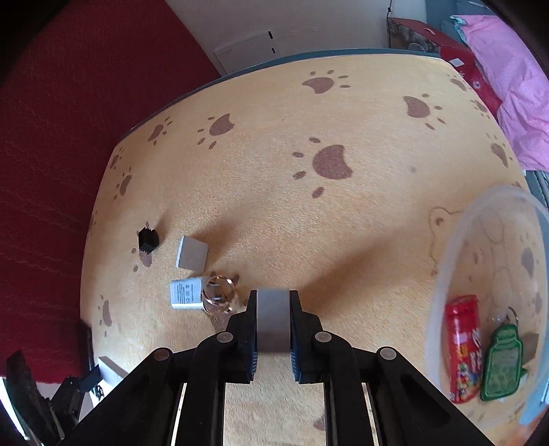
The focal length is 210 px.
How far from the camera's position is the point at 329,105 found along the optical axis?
20.9 centimetres

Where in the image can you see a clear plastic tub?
[443, 274]

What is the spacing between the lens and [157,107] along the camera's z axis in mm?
634

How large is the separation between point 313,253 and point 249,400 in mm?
154

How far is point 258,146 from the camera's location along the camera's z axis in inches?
8.81

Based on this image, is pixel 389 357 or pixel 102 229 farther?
pixel 102 229

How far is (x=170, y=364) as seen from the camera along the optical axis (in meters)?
0.061

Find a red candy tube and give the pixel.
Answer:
[463,347]

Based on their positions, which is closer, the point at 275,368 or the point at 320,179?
the point at 275,368

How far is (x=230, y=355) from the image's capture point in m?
0.072

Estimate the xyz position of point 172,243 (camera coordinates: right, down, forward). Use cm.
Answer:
(-12.3, 0.2, 23.1)

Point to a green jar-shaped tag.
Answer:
(502, 363)

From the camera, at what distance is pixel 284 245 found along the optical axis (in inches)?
7.34

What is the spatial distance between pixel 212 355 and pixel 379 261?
143mm

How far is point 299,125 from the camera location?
21.4cm

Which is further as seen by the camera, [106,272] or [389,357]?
[106,272]

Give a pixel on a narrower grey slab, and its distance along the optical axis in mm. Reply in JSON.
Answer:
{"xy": [273, 322], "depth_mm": 94}

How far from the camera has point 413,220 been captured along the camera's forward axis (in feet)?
0.509

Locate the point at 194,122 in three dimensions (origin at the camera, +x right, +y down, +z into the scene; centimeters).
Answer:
(-13.1, -19.1, 28.2)

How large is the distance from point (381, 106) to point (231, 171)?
0.640ft

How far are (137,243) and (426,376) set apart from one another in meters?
0.373
